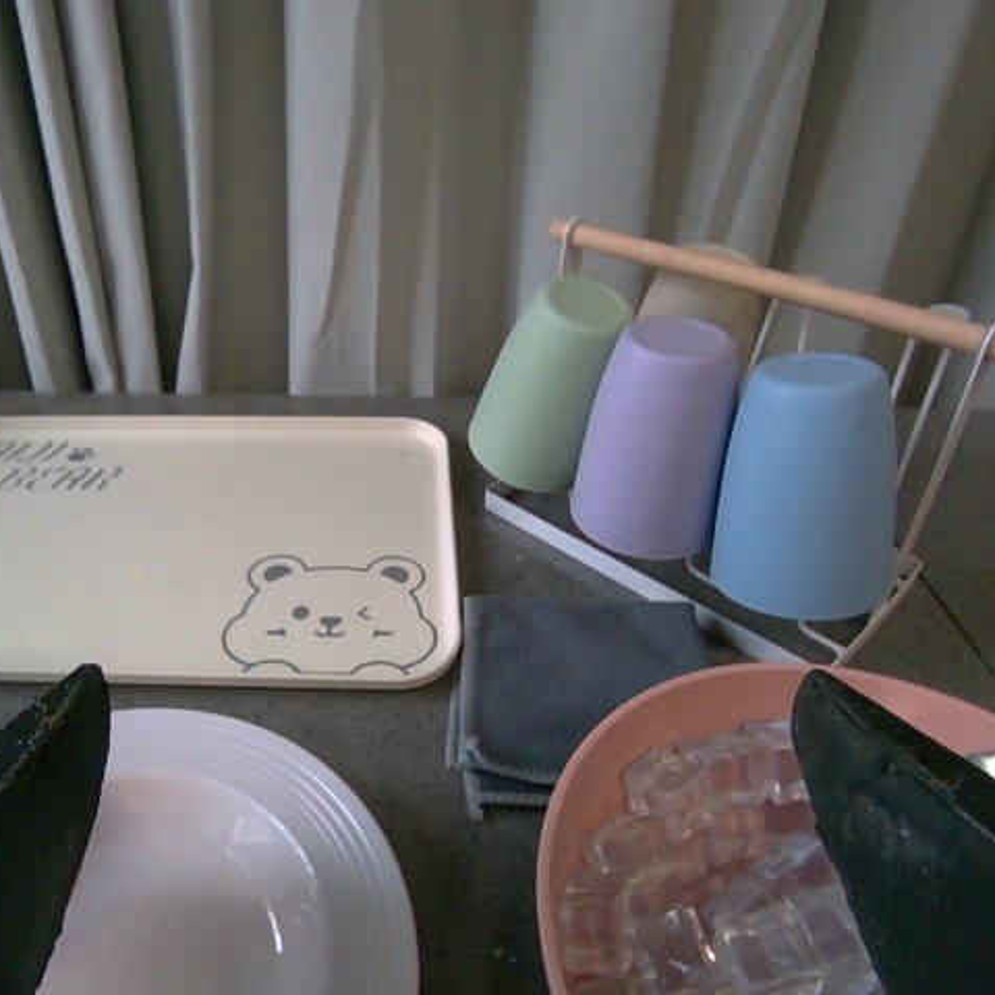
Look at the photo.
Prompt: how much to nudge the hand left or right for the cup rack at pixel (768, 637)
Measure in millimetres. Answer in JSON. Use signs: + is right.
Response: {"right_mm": 191}

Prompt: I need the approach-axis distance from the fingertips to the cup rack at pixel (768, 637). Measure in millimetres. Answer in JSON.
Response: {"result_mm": 261}

